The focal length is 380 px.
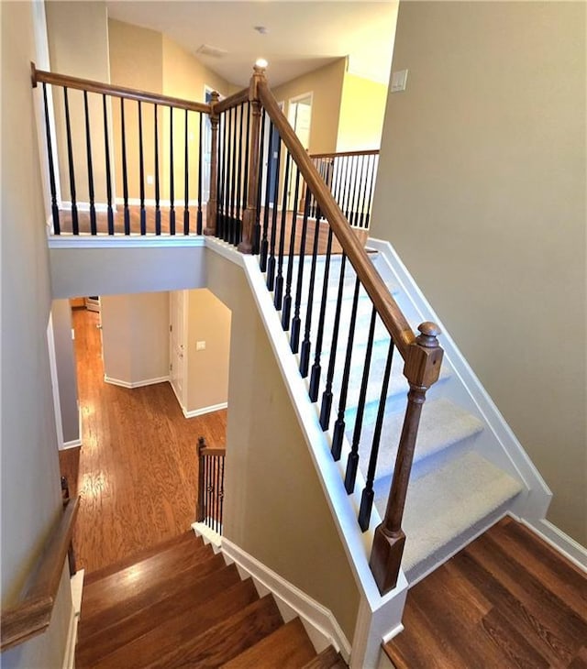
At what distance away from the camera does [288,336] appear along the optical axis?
6.30ft

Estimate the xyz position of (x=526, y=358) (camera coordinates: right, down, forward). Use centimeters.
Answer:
(119, 12, 195)

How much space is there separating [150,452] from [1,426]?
14.4 ft

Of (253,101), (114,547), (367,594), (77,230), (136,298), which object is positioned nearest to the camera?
(367,594)

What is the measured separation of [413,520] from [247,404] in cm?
110

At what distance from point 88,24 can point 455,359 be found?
506 cm

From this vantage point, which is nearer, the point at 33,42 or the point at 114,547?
the point at 33,42

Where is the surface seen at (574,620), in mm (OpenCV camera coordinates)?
(1117, 1138, 1511)

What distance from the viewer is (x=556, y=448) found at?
185cm

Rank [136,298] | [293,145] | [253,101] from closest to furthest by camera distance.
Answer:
[293,145]
[253,101]
[136,298]

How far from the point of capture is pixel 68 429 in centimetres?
476

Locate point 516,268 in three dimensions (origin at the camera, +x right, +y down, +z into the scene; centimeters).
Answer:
(117, -35, 199)

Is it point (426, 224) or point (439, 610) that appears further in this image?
point (426, 224)

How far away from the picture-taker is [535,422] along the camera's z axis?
6.32 ft

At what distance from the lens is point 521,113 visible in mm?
1945

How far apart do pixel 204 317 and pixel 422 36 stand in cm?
412

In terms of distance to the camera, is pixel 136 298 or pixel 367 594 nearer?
pixel 367 594

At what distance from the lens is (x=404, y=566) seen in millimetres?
1508

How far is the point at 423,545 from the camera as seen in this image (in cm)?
161

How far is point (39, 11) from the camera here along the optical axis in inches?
125

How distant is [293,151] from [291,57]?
18.1ft

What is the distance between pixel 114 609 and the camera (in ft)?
7.41

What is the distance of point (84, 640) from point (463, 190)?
320cm
